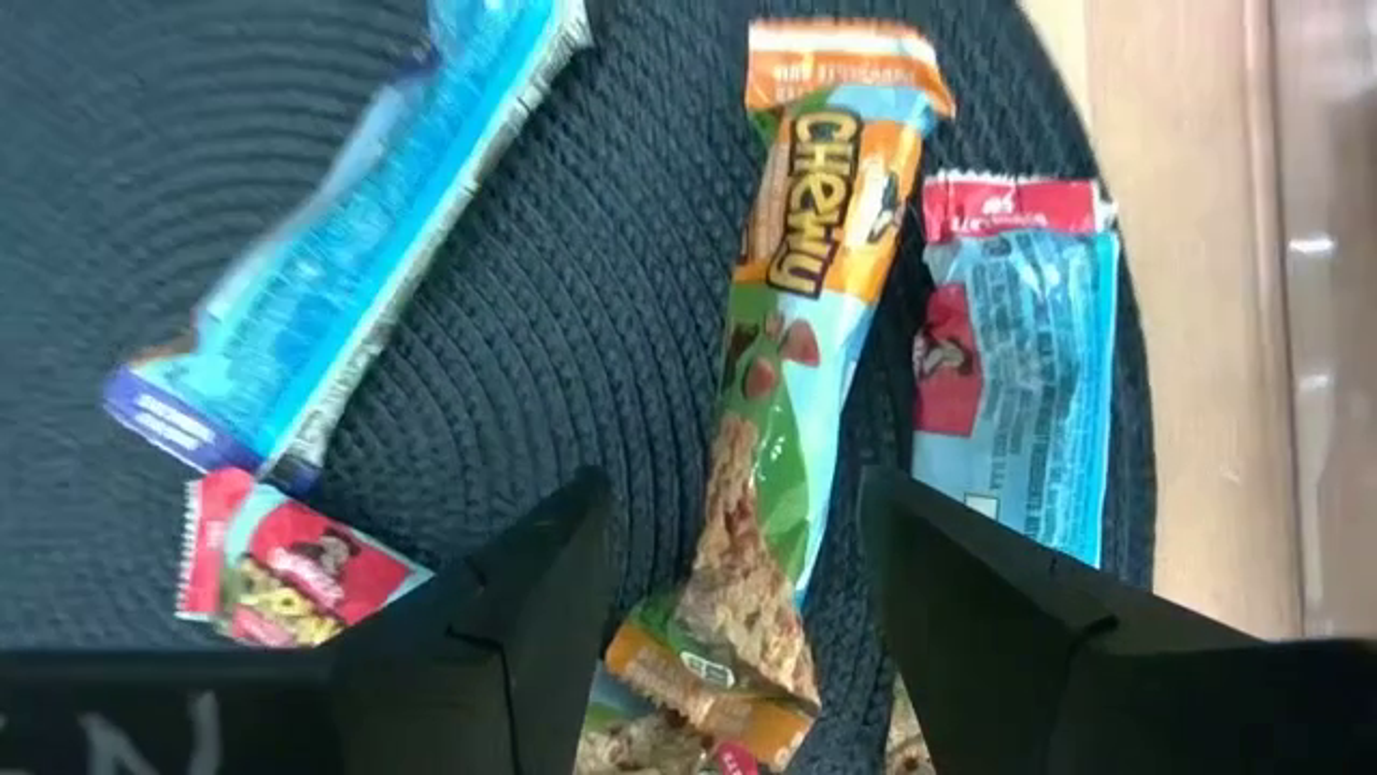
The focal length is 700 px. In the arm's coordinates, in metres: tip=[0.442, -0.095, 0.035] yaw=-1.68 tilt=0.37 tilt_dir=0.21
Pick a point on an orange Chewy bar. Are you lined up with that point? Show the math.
Orange Chewy bar: pixel (786, 410)
Spot straight below the gripper: (754, 490)
Error right in the image ~ 0.006 m
Error up in the image ~ 0.014 m
Image right, in the arm's axes = (cos(yaw), sin(yaw)) = (cos(-1.68), sin(-1.68)) = (-0.109, -0.994)
Image up, in the arm's axes = (-sin(yaw), cos(yaw)) = (0.994, -0.109)
Move = error right * image right + error up * image up = 0.006 * (-0.109, -0.994) + 0.014 * (0.994, -0.109) = (0.013, -0.007) m
New position = tip + move = (0.442, -0.095) + (0.013, -0.007) = (0.455, -0.102) m
Length of the move = sqrt(0.013**2 + (-0.007)**2) = 0.015 m
Lined up (within 0.02 m)? 0.015 < 0.02, so yes
